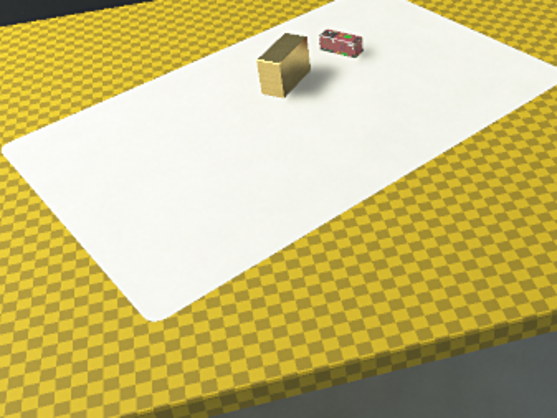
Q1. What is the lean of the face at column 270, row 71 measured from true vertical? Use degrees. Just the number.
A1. 1

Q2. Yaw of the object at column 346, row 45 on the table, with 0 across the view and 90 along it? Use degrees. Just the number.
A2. 35

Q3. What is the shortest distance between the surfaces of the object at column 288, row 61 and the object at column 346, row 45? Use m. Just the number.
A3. 0.05

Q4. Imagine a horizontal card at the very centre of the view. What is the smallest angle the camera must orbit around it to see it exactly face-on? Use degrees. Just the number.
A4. 50

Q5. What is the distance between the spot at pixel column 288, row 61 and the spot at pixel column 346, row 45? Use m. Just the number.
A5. 0.11

